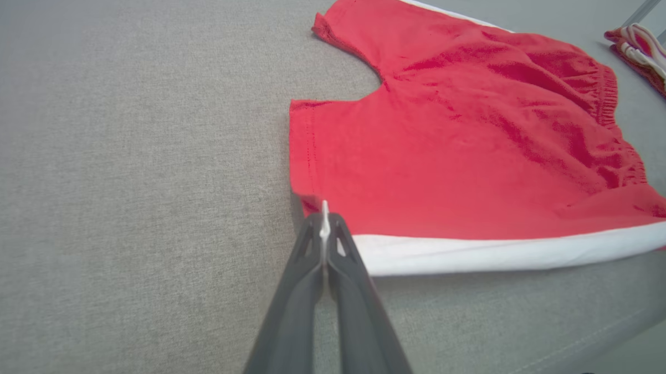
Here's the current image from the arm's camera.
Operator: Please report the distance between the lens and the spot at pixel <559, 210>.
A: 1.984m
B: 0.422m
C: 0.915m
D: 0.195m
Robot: D
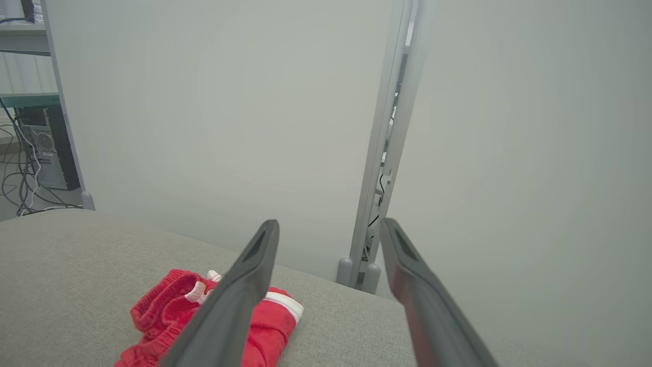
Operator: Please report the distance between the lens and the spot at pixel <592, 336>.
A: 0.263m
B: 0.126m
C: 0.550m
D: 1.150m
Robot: C
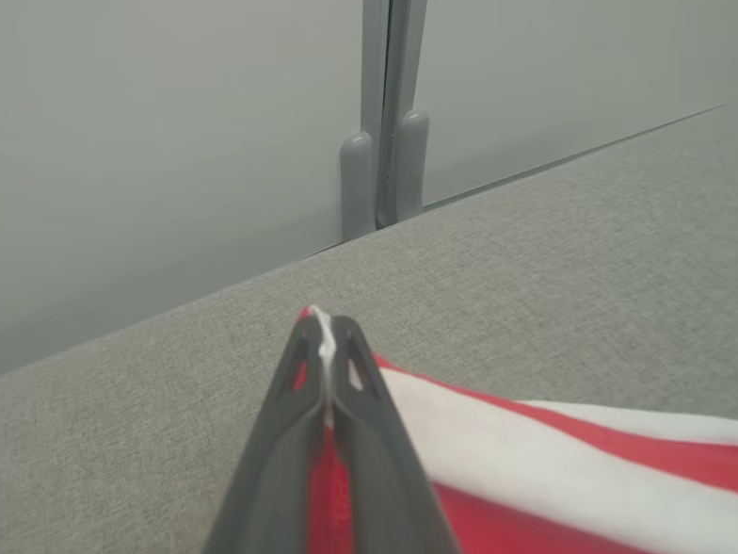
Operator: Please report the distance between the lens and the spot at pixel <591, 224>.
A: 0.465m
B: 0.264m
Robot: B
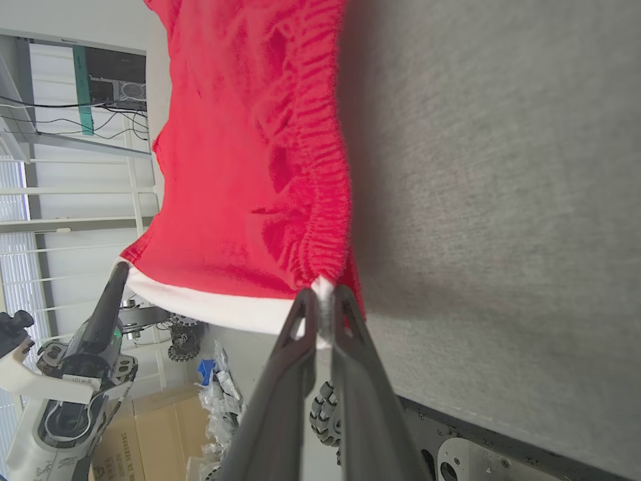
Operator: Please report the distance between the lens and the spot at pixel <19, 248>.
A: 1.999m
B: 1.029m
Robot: A
